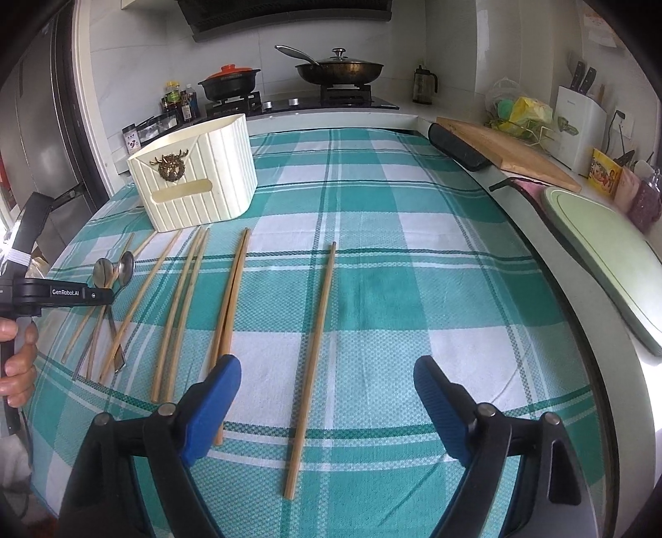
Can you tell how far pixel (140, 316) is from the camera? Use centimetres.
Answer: Approximately 19.6 centimetres
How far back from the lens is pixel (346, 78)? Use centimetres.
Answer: Approximately 58.9 centimetres
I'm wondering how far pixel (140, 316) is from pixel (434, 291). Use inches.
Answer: Approximately 10.7 inches
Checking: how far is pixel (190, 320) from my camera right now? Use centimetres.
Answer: Approximately 19.4 centimetres
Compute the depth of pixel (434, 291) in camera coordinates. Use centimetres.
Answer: Approximately 20.1 centimetres
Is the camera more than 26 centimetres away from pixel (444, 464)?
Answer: No
